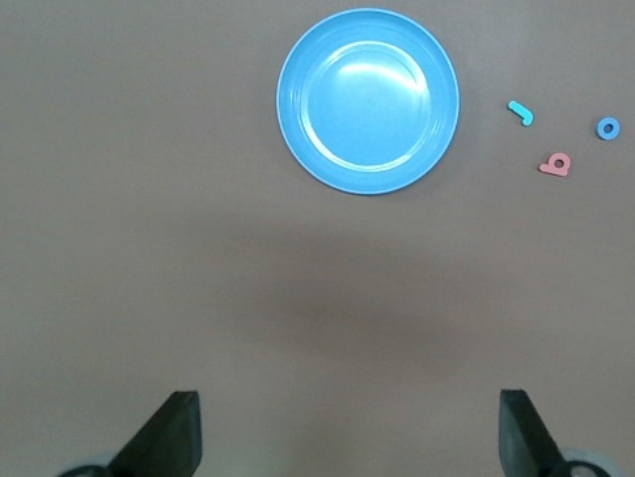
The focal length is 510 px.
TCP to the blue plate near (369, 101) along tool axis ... 41.5 cm.
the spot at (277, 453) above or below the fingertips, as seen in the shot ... Below.
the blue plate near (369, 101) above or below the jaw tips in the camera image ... Above.
